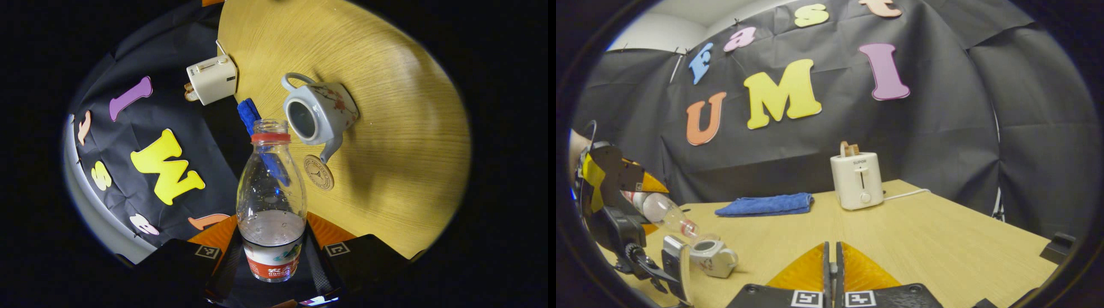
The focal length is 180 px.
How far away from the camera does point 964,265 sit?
5.58 inches

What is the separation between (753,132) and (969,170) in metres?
0.996

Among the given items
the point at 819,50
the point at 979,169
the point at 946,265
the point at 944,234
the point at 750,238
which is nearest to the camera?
the point at 946,265

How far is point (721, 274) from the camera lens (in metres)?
0.169

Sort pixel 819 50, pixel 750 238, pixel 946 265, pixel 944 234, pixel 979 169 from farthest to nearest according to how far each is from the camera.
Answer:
pixel 819 50 → pixel 979 169 → pixel 750 238 → pixel 944 234 → pixel 946 265

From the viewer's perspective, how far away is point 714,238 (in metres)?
0.334

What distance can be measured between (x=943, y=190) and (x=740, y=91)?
44.25 inches

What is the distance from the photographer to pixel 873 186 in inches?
19.02

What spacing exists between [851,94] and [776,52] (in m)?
0.521

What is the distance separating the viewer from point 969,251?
166 mm

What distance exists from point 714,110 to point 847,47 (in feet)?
2.570

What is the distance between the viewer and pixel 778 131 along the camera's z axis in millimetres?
766

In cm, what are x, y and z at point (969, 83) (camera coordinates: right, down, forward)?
(62.7, -37.7, 56.7)

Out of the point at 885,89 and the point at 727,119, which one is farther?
the point at 727,119

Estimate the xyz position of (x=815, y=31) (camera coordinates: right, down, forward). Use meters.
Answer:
(-0.083, -0.759, 0.760)

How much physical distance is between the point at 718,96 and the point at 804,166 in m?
0.684

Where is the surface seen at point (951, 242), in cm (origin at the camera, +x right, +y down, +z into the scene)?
(20.2, 16.3, 21.1)

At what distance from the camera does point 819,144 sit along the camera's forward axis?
737 millimetres

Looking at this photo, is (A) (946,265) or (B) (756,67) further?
(B) (756,67)

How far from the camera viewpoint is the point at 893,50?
64.9cm

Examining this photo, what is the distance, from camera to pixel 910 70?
0.645m

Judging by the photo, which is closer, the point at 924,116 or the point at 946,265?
the point at 946,265

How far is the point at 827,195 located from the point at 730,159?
0.511m
